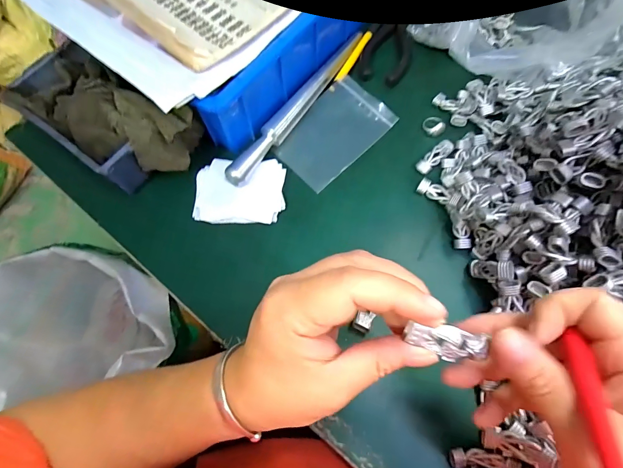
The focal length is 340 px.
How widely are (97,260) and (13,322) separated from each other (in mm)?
205

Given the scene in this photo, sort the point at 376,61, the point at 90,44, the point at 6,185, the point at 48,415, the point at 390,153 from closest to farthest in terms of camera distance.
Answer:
the point at 48,415, the point at 90,44, the point at 390,153, the point at 376,61, the point at 6,185

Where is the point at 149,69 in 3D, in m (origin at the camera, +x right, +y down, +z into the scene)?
(-0.124, -0.125, 0.258)

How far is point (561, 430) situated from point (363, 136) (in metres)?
0.28

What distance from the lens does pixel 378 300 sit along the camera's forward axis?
0.14m

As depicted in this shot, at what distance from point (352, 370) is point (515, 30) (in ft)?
1.41

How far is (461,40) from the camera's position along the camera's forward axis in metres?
0.31

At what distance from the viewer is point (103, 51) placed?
0.26m

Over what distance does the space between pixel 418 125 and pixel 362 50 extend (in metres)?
0.11

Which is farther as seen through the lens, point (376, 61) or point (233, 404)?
point (376, 61)

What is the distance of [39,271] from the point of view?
1.606 ft

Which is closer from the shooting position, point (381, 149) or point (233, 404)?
point (233, 404)

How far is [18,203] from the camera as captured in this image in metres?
1.09

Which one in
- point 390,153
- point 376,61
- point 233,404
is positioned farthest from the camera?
point 376,61

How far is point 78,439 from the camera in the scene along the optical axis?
19.3cm

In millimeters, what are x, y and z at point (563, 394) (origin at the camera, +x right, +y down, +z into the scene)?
(110, 70, 147)

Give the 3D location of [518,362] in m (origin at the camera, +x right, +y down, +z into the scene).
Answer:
(0.097, 0.060, 0.158)

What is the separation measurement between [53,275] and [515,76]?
0.66 metres

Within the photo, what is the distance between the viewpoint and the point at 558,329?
6.47 inches

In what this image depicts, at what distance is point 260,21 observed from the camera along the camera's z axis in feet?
0.92

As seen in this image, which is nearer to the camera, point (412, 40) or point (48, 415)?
point (48, 415)

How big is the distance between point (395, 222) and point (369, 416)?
16.7cm

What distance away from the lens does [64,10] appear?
275mm
